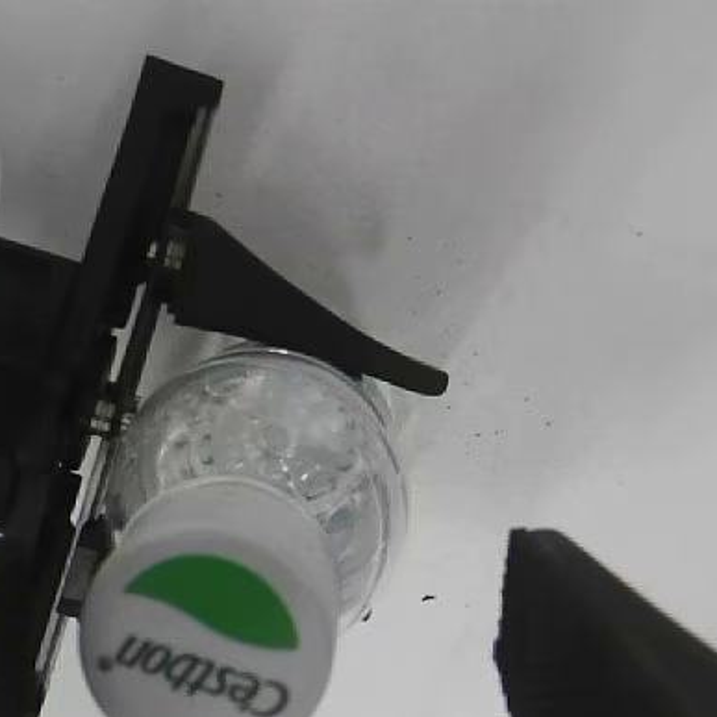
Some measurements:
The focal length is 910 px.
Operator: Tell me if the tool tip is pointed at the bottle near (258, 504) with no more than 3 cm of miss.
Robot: Yep.
